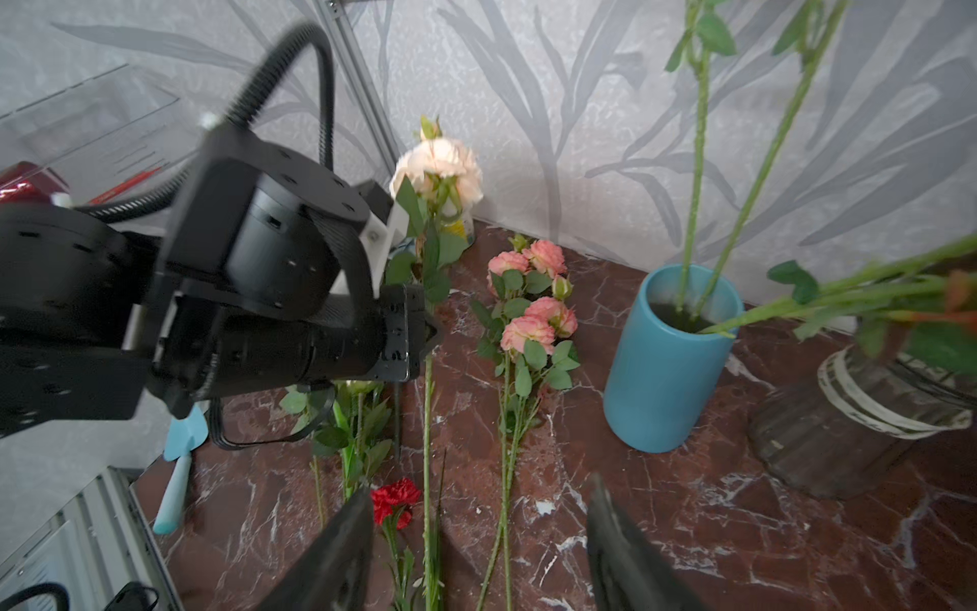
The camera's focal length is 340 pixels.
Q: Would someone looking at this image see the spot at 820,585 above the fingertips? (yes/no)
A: No
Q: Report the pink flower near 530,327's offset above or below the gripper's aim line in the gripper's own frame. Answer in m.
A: 0.143 down
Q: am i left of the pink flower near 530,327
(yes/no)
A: Yes
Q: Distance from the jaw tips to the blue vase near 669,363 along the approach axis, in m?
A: 0.164
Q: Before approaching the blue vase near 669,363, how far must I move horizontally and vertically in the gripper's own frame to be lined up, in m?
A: 0.151 right / 0.070 down
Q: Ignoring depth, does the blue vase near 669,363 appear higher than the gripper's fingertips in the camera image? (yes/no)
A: Yes
